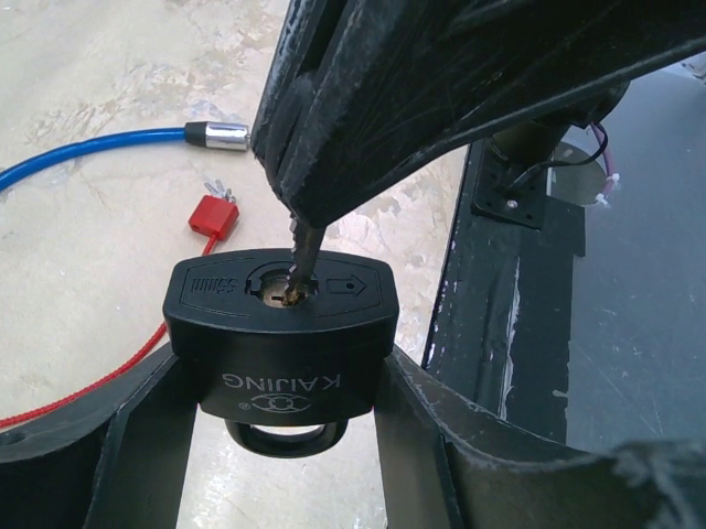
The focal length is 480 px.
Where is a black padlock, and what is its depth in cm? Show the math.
Pixel: (282, 360)
Opposite edges: (174, 353), (389, 353)
Span in pixels = 389 - 174 = 215 px
Physical span ≈ 5.4 cm
Depth = focal length · physical span / span in pixels = 480 · 5.4 / 215 = 12.1 cm
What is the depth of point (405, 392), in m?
0.098
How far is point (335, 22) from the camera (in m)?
0.066
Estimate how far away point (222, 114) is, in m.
0.500
